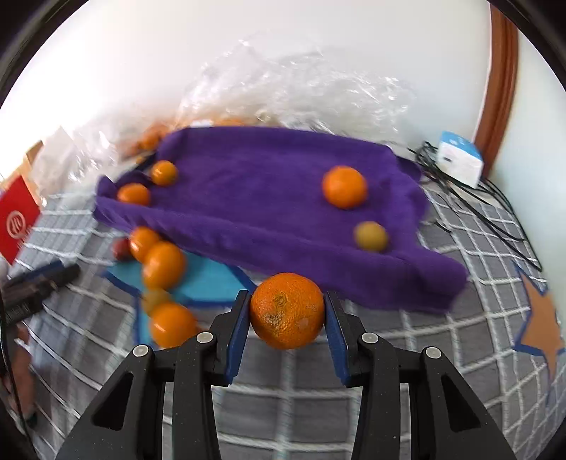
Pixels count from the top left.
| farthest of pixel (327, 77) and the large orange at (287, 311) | Pixel (327, 77) |
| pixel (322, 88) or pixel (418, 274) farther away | Pixel (322, 88) |
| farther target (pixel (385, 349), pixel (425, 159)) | Pixel (425, 159) |
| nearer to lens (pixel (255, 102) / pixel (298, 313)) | Pixel (298, 313) |
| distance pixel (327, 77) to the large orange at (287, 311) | 372 millimetres |
